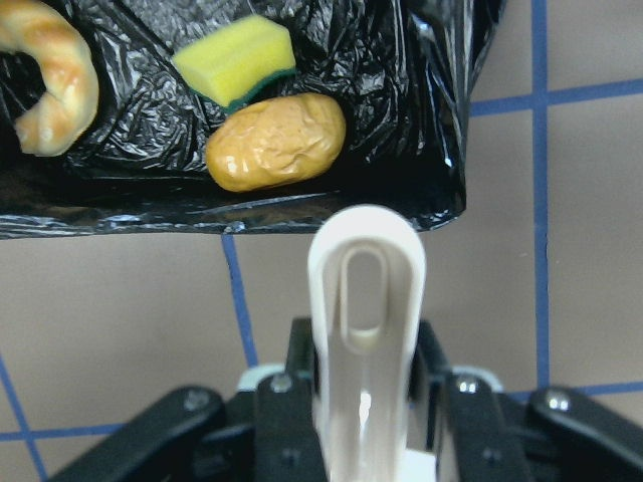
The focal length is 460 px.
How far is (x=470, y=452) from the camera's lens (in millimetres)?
82

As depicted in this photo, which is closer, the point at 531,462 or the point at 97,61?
the point at 531,462

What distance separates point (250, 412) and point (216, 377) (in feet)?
1.03

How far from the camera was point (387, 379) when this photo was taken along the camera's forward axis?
0.15 metres

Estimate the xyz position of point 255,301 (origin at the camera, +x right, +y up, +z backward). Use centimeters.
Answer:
(-5.7, -5.0, -37.6)

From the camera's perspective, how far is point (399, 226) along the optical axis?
0.406 feet

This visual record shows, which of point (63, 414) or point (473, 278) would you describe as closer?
point (473, 278)

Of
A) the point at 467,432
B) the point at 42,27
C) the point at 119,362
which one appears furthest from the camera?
the point at 119,362

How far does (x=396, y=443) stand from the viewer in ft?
0.50

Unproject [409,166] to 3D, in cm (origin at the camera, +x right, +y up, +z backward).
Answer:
(5.8, 5.1, -32.1)

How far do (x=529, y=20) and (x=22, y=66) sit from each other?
0.36 meters

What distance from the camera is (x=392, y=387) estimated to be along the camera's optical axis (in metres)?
0.15

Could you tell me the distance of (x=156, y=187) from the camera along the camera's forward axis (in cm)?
33.9

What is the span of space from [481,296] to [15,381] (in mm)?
412

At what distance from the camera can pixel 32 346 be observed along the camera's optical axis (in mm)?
405

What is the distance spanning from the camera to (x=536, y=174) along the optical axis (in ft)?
1.11

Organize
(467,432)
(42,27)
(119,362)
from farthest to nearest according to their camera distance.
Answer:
(119,362) > (42,27) > (467,432)

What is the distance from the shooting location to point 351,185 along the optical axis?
316 millimetres

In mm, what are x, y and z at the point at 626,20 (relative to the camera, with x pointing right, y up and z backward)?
(200, 146, -307)

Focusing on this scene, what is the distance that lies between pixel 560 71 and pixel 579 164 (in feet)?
0.22

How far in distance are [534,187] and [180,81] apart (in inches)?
10.56

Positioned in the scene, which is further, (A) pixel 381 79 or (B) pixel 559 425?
(A) pixel 381 79

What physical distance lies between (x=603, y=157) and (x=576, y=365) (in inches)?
6.45
